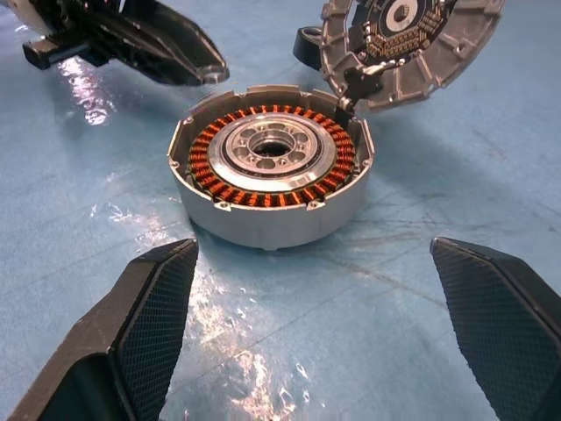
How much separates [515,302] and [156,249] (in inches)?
3.17

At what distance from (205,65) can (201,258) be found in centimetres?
12.5

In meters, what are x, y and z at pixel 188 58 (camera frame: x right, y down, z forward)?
(-0.055, -0.096, 0.215)

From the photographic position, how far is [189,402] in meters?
0.116

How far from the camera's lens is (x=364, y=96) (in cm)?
16.8

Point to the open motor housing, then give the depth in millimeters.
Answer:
(270,161), 161 millimeters

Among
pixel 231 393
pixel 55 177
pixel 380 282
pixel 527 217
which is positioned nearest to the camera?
pixel 231 393

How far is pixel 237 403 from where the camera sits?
115 millimetres

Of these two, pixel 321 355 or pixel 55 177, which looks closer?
pixel 321 355

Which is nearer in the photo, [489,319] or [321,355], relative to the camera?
[489,319]

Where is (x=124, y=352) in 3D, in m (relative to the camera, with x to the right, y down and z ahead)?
(-0.027, 0.025, 0.060)

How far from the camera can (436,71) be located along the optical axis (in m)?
0.141

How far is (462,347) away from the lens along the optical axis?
8.7 centimetres

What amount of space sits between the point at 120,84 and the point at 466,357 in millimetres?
269

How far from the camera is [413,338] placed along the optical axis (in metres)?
0.129

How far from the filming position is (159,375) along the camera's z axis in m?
0.075

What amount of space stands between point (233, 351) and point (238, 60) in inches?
9.37

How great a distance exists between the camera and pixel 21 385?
120mm
